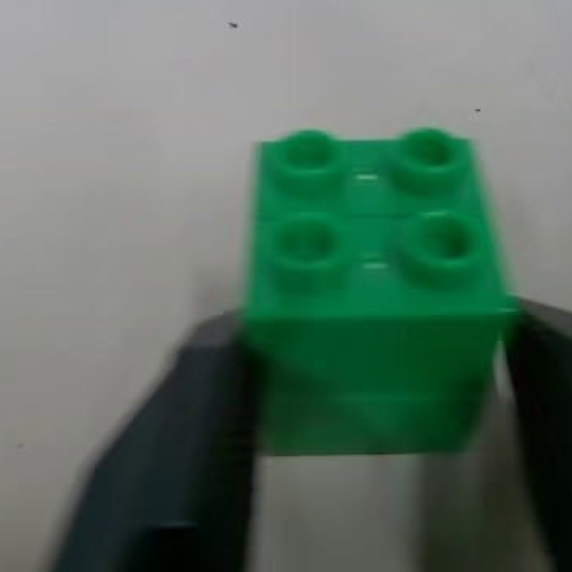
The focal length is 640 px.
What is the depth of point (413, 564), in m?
0.087
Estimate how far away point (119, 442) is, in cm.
6.7
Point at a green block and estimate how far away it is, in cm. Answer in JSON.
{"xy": [375, 281], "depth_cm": 8.1}
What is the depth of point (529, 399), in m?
0.088
